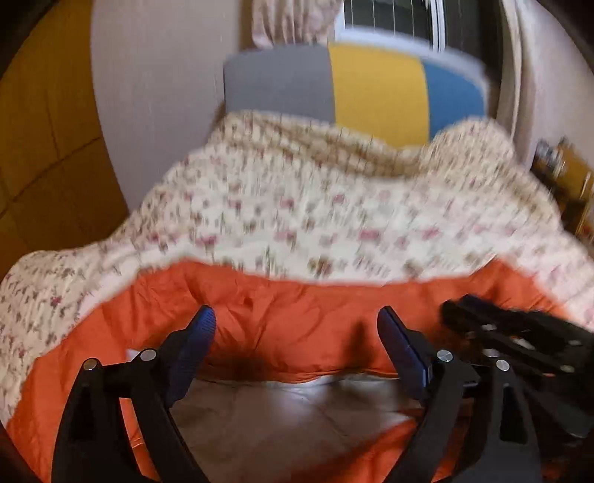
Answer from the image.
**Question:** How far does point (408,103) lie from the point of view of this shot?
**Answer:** It's 64.1 cm away.

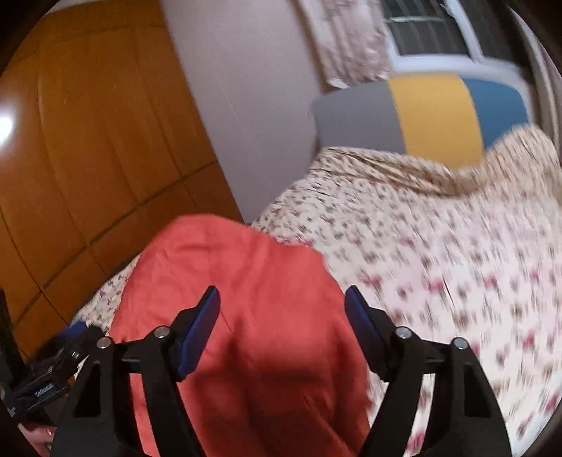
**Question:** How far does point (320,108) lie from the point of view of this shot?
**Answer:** It's 83.7 cm away.

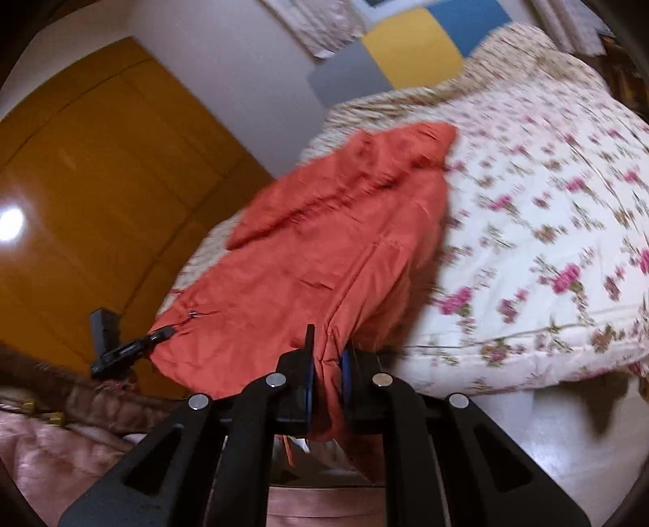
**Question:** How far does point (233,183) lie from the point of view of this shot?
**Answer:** It's 173.8 cm away.

